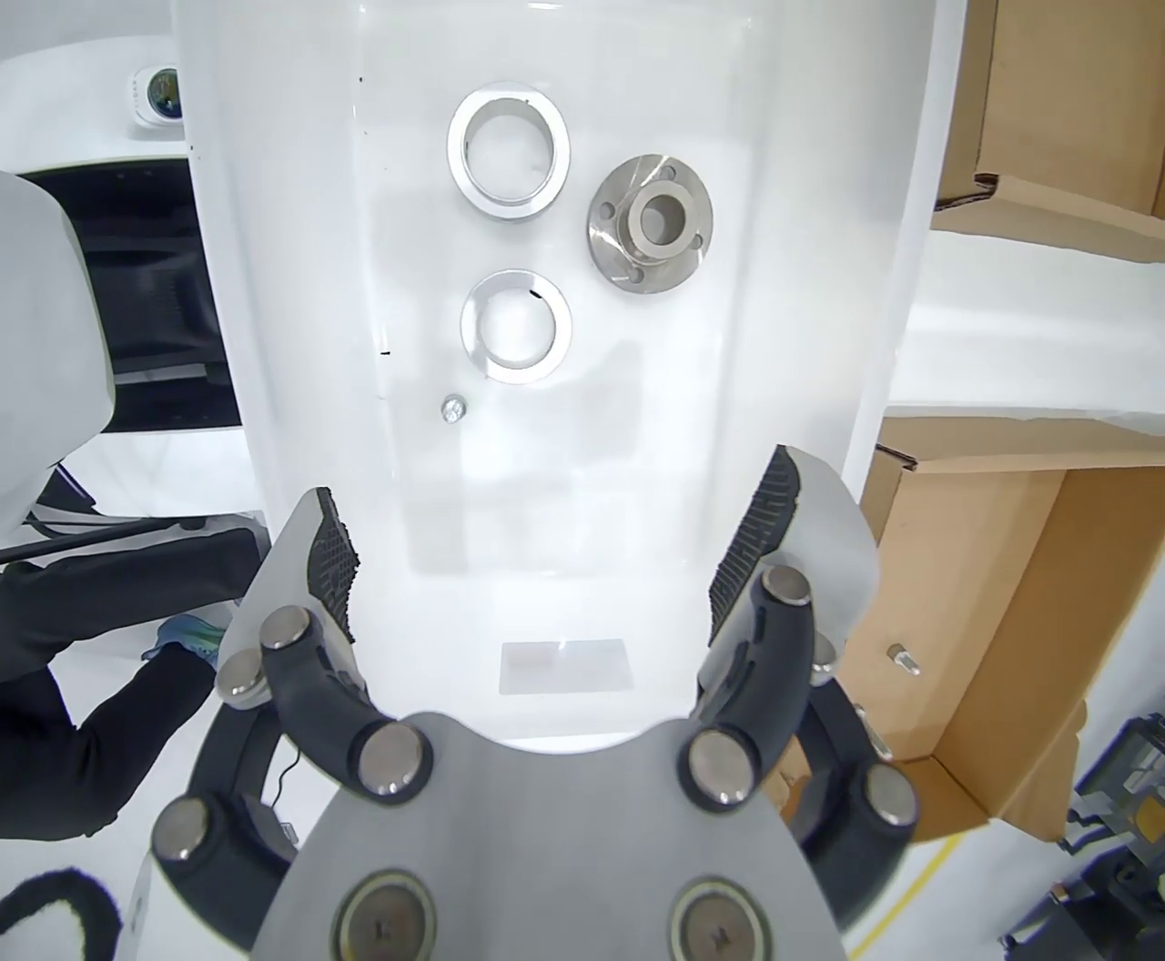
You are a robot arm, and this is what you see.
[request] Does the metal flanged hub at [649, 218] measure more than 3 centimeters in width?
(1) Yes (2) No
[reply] 1
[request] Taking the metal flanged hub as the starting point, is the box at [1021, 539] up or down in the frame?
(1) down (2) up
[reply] 1
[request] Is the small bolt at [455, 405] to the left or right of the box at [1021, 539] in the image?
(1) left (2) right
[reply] 1
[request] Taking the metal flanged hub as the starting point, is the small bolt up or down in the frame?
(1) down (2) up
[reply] 1
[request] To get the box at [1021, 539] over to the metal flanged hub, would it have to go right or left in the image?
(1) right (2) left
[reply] 2
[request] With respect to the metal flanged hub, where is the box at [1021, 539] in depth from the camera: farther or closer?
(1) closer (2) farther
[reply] 2
